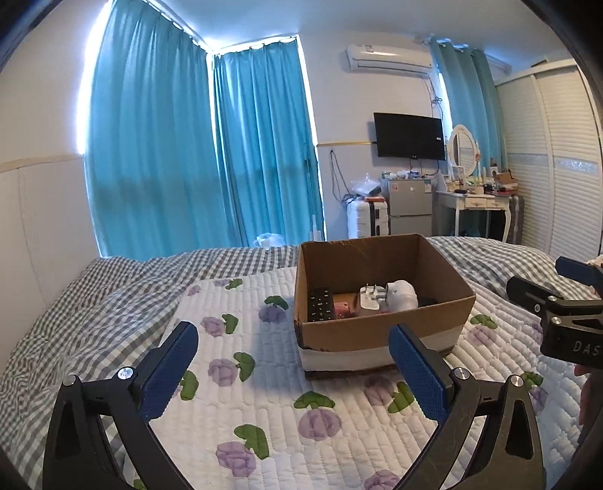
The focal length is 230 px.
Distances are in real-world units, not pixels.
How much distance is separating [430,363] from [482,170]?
2.636 metres

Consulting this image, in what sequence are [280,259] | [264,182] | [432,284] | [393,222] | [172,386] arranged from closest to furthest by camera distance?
[172,386]
[432,284]
[280,259]
[393,222]
[264,182]

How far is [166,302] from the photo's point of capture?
14.71 inches

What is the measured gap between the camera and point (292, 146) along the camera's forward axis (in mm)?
2054

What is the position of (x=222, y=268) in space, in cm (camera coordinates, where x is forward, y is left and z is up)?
(53.3, 16.8, -2.5)

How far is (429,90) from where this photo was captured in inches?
62.23

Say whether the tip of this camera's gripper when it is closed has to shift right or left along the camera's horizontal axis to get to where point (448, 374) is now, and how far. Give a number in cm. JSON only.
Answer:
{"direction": "right", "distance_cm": 5.3}

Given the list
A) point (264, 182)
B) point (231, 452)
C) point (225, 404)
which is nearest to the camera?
point (231, 452)

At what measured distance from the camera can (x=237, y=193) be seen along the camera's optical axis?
2.206 metres

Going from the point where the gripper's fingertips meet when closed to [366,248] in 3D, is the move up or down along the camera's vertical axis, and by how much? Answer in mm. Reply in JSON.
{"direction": "up", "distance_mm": 51}

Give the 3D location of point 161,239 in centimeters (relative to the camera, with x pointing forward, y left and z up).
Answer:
(121.1, 78.2, 11.1)

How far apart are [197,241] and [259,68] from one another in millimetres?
1867

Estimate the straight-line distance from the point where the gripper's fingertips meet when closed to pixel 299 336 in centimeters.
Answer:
10.7

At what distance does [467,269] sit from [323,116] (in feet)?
6.506

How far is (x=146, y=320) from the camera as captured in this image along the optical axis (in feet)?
0.924

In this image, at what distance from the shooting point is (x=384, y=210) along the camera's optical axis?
167.3 centimetres

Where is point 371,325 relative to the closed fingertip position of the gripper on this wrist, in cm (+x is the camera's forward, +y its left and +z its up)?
(8.3, -7.7, -3.1)

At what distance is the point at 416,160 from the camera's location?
72.66 inches

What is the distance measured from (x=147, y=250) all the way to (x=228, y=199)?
1196mm

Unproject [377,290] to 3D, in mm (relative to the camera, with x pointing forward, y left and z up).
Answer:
(326, -124, -49)

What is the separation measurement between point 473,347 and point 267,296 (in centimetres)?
36.4

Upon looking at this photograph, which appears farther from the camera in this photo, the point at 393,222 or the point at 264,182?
the point at 264,182

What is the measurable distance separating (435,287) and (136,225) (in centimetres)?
129.4

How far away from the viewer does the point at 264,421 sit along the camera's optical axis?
0.681 feet

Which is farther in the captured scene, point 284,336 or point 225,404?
point 284,336

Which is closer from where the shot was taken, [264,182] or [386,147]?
[386,147]

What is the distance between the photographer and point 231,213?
221.6 centimetres
